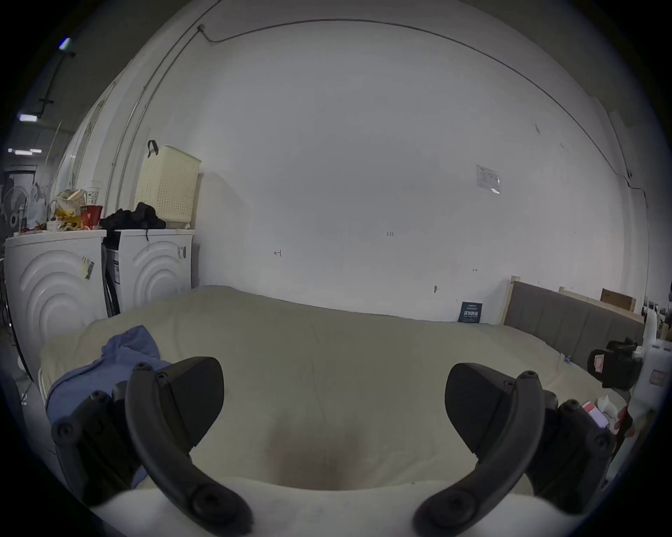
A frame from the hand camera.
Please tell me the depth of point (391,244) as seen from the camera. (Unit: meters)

approximately 1.098 m

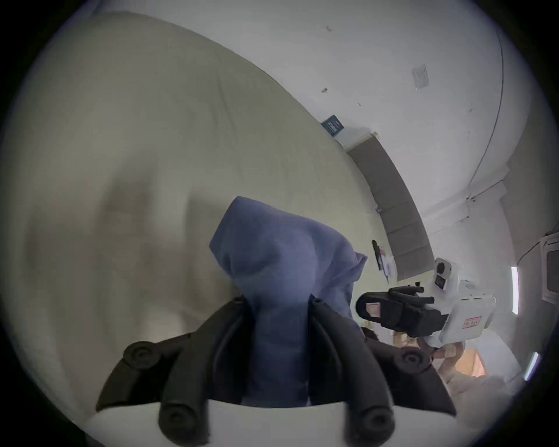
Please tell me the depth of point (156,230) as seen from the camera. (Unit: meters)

approximately 0.114 m

